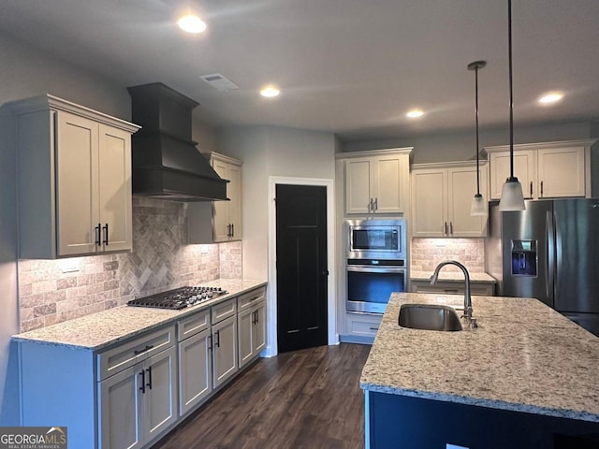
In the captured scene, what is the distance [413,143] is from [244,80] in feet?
9.50

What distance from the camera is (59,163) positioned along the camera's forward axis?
2.09 m

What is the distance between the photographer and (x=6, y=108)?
210cm

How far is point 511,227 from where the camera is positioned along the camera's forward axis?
372 centimetres

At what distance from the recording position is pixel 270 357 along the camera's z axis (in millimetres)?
4074

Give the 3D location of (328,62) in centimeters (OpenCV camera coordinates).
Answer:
(22, -120, 255)

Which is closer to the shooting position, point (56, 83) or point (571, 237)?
point (56, 83)

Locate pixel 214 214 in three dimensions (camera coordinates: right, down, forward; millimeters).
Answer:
(-898, -104, 3648)

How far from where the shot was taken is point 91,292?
102 inches

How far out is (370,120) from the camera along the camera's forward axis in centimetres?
402

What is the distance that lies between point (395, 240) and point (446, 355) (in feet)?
8.92

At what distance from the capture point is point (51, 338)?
2.06 metres

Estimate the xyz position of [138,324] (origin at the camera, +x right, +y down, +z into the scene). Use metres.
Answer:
(-1.08, 0.67, 2.32)

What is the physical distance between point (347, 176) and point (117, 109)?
2.74 meters

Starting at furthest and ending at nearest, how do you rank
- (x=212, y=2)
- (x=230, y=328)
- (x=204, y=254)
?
1. (x=204, y=254)
2. (x=230, y=328)
3. (x=212, y=2)

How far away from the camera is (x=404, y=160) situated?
14.1 ft

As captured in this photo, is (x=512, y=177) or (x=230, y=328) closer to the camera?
(x=512, y=177)

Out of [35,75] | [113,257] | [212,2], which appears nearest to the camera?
[212,2]

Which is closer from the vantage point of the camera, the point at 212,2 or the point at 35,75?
the point at 212,2

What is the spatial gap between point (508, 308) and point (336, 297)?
7.45 feet

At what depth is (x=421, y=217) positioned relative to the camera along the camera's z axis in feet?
14.7

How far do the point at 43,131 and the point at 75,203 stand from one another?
0.46m

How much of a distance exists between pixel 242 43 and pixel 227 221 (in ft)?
6.68
